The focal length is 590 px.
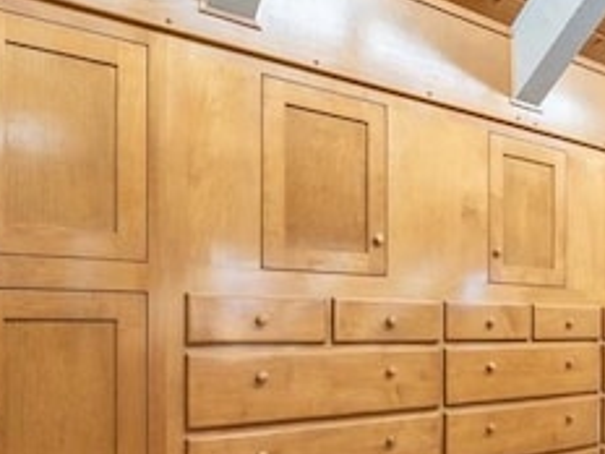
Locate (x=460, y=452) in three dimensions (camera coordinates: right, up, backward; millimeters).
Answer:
(601, -844, -2019)

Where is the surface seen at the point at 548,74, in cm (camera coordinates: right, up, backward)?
(100, 59, -231)

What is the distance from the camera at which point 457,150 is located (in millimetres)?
2244

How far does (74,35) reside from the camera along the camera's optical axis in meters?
1.79

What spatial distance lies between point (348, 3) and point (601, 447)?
207 centimetres

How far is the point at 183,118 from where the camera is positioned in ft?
6.09

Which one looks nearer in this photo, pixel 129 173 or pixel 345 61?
pixel 129 173

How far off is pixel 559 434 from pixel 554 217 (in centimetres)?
93

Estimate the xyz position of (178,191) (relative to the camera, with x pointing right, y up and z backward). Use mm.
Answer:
(-310, 75, -1807)

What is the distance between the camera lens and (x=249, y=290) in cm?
185

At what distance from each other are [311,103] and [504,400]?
4.28 ft

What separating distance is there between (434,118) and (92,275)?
1.28 meters

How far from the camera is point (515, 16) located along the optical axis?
2.43 metres

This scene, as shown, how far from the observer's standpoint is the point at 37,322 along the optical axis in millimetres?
1644

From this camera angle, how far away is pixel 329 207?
2007 mm

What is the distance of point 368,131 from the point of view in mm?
2097

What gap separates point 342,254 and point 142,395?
748 mm

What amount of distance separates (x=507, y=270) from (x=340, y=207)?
76 centimetres

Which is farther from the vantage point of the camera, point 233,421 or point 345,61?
point 345,61

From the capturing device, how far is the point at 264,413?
178cm
